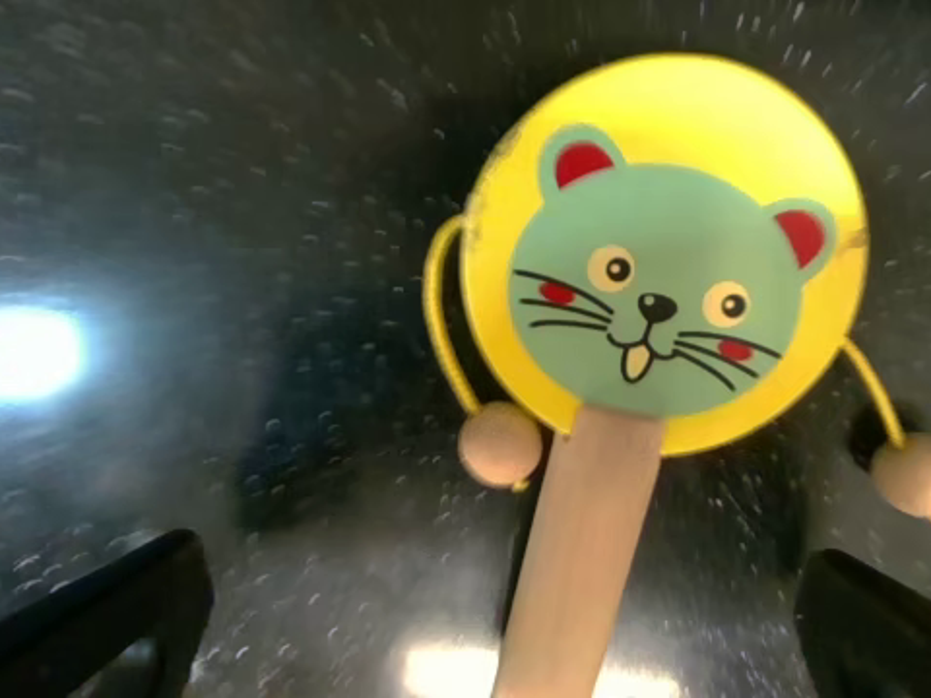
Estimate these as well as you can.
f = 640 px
how much to move the arm left or right and up or down so it lines up with the round yellow wooden rattle drum @ (x=658, y=270)
1.9 cm to the right and 4.5 cm up, roughly.
How far ahead along the tool axis is the round yellow wooden rattle drum @ (x=658, y=270) from the TCP?
0.5 cm along the approach axis.
